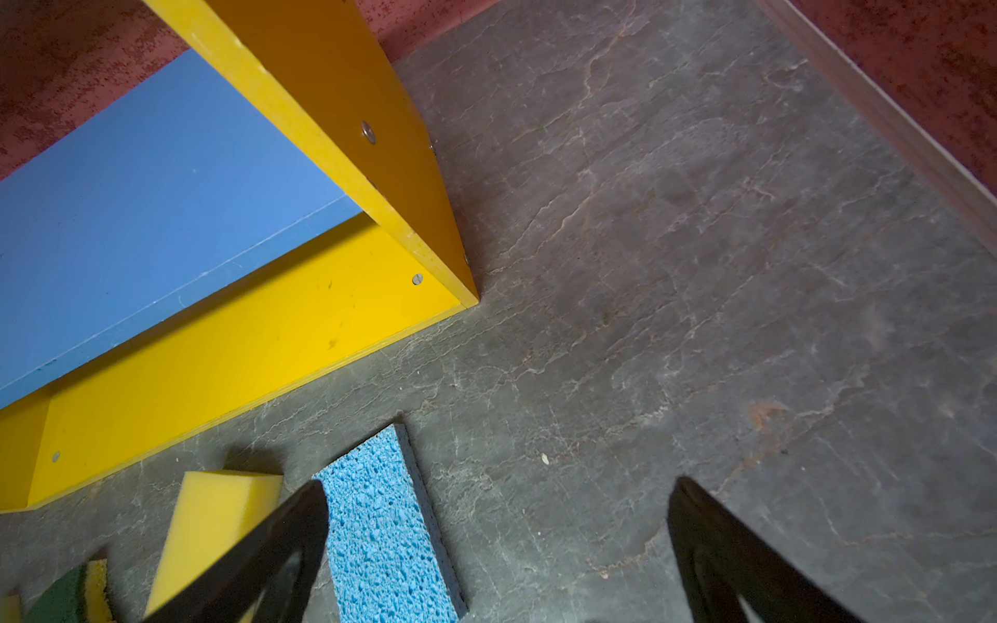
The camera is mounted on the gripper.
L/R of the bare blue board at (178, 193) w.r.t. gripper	left
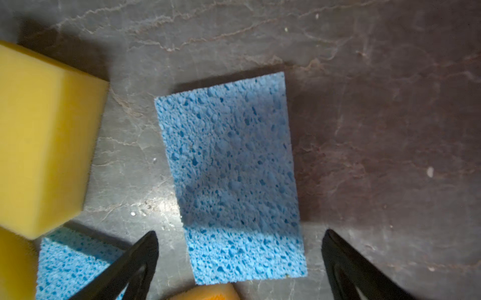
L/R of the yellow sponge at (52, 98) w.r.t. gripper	left
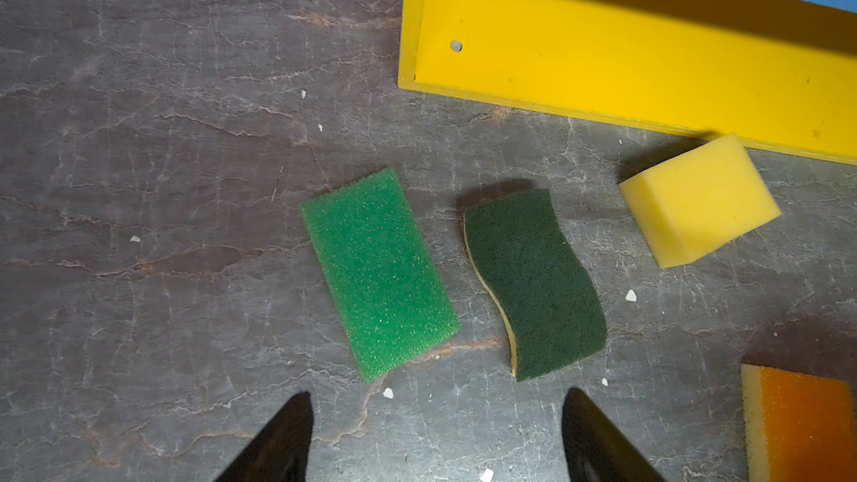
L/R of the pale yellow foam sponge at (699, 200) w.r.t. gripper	right
